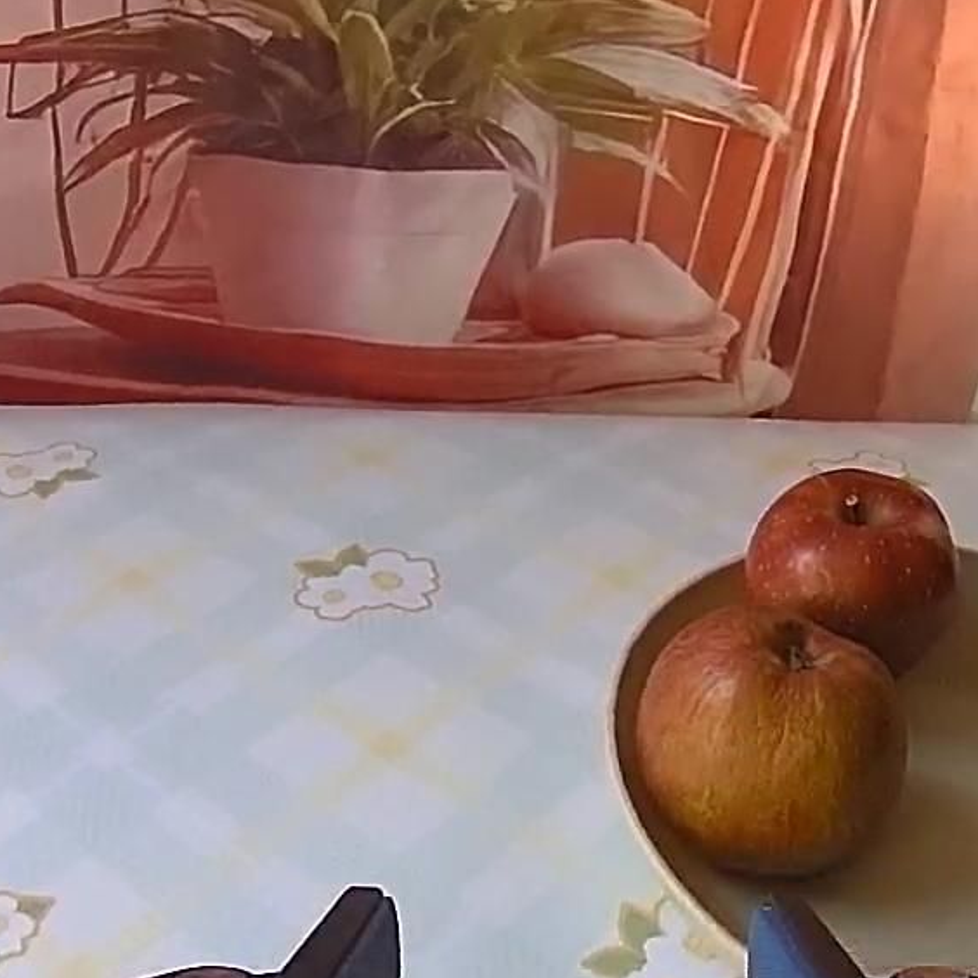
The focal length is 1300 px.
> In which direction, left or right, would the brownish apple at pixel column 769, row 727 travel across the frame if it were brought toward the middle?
left
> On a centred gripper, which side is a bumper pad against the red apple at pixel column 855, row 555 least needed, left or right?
left
